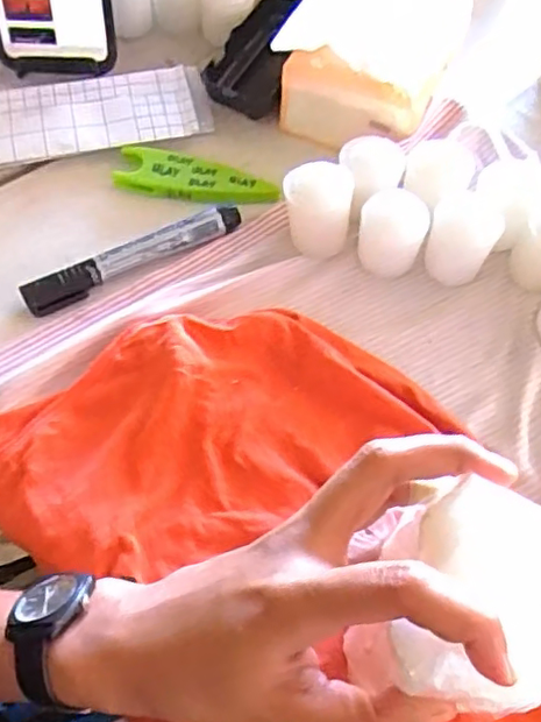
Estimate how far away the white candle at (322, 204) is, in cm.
40.2
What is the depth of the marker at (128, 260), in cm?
39.6
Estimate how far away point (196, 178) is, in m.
0.425
